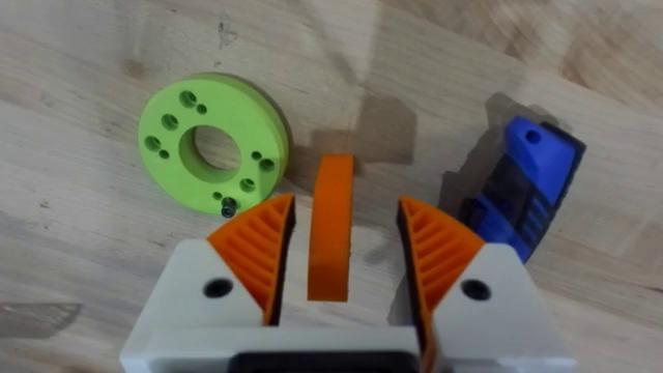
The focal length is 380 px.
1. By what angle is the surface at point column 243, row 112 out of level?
4°
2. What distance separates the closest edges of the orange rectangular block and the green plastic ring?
2.1 cm
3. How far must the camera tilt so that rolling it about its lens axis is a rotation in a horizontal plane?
29°
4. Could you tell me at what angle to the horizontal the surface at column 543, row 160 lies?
5°
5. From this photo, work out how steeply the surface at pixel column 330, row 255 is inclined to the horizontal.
37°
